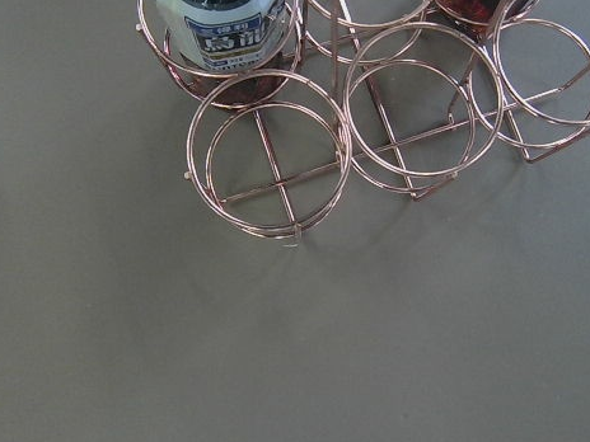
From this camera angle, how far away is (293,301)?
16.47 inches

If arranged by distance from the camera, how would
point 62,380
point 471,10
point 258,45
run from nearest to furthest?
1. point 258,45
2. point 471,10
3. point 62,380

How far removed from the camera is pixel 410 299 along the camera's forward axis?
41.6cm

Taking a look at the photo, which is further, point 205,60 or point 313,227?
point 313,227

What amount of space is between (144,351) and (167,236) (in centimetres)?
8.0

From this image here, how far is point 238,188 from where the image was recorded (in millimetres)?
429

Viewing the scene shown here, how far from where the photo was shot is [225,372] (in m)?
0.414

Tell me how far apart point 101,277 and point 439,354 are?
0.796 ft

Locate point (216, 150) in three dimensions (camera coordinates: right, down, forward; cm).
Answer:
(-5.7, -5.1, 43.2)

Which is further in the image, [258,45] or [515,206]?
[515,206]

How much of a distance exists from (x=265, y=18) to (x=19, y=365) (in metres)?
0.298

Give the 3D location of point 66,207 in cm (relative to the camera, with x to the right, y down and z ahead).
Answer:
(-16.2, -1.0, 43.0)

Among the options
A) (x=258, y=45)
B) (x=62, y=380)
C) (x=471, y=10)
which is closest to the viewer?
(x=258, y=45)

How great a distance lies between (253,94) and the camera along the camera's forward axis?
37.8 cm

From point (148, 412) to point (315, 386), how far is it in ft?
0.378

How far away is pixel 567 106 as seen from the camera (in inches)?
16.86

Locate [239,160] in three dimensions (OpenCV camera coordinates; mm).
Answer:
(-40, -44, 431)

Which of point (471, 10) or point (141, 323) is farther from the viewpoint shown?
point (141, 323)

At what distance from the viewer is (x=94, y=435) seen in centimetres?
41.2

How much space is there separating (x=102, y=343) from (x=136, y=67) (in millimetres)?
199

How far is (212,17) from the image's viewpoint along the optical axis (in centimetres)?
25.8

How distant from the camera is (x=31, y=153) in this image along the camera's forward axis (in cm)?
43.6

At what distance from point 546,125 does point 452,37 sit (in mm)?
96
